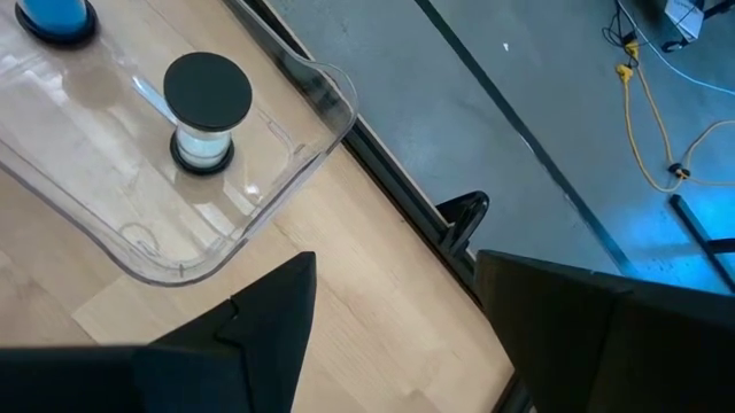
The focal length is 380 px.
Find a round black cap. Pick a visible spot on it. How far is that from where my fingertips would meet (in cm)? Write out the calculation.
Where the fingertips would meet: pixel (402, 268), depth ≈ 10.9 cm
Round black cap: pixel (208, 91), depth ≈ 20.9 cm
Forward = object depth − fingertip depth = 20.9 − 10.9 = 10.0 cm
Right of the fingertips ≈ -9.9 cm
Down from the fingertips ≈ -8.3 cm
Total distance = √(forward² + right² + down²) = √(10.0² + (-9.9)² + (-8.3)²) = 16.3 cm
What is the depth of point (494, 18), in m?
1.84
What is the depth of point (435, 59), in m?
1.62
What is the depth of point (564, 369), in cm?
6.9
